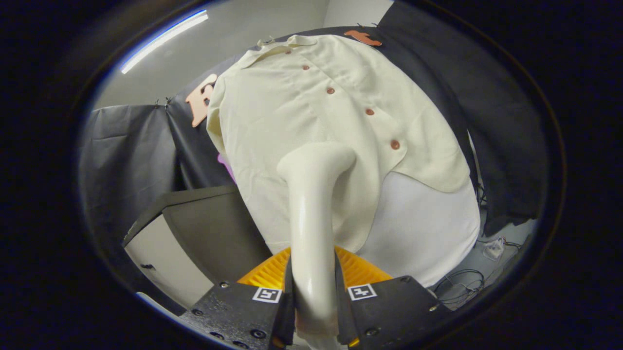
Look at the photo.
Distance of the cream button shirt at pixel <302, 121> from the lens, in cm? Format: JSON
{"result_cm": 23.7}
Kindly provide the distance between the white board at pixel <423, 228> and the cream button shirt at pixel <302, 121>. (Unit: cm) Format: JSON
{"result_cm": 28.6}
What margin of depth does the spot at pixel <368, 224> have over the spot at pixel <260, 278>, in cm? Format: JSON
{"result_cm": 13.6}
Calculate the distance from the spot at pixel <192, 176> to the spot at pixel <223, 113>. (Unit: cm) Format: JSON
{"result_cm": 57.8}
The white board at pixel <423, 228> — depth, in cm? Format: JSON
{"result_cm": 21.0}
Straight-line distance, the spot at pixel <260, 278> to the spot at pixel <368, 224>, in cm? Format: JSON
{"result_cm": 17.9}
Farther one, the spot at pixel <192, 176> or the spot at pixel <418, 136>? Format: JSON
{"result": "spot at pixel <192, 176>"}
